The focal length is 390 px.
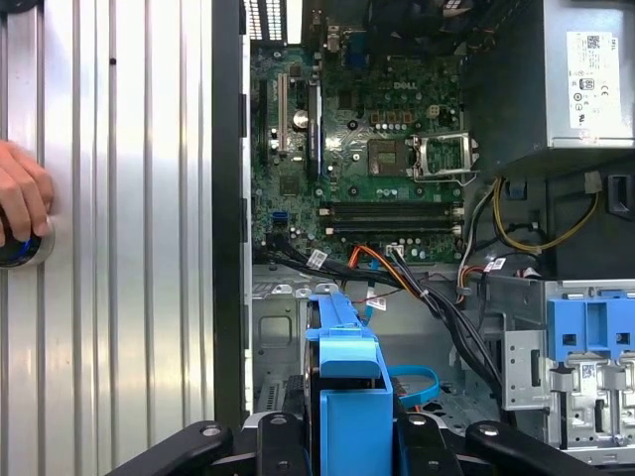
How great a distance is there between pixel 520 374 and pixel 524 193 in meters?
0.245

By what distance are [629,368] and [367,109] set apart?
1.119 ft

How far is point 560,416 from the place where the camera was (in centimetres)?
30.2

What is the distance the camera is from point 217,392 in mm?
273

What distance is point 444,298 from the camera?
38.7 cm

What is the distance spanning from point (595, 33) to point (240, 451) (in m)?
0.391

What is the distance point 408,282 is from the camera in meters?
0.389

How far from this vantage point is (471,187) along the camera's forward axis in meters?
0.459

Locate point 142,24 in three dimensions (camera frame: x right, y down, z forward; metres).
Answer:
(-0.201, -0.255, 0.451)

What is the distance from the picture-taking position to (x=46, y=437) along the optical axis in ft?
1.407

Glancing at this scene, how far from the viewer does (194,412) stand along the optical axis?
441 mm

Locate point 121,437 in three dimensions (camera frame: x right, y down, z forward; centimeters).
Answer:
(-21.7, 21.7, 43.5)

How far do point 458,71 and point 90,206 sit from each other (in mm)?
448

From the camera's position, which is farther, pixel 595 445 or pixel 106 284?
pixel 106 284

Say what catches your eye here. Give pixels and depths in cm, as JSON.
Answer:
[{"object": "round button", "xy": [23, 250], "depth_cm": 40.8}]

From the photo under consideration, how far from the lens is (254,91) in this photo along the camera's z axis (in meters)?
0.435

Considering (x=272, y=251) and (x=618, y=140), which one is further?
(x=272, y=251)

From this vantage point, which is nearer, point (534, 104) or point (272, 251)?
point (534, 104)
